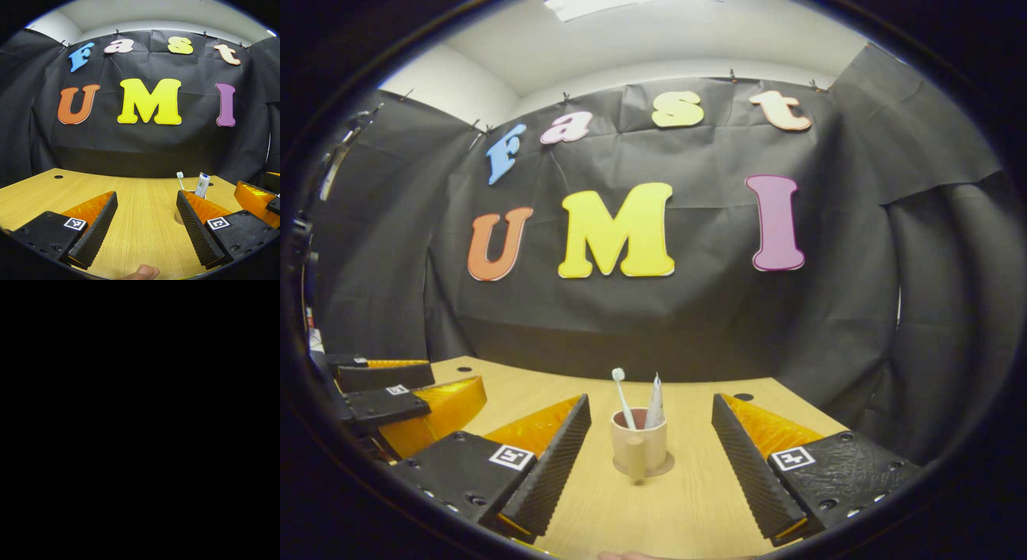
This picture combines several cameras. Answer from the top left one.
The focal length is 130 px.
**Question:** Give me the depth of point 165,156.
A. 10.5 centimetres B. 46.1 centimetres C. 22.0 centimetres D. 96.8 centimetres
**Answer:** B

**Question:** What's the camera depth reading for point 253,115?
A. 60.3 centimetres B. 40.0 centimetres
**Answer:** B

**Question:** need distance point 249,155 to point 246,163
A. 1.0 centimetres B. 4.8 centimetres C. 2.2 centimetres
**Answer:** B

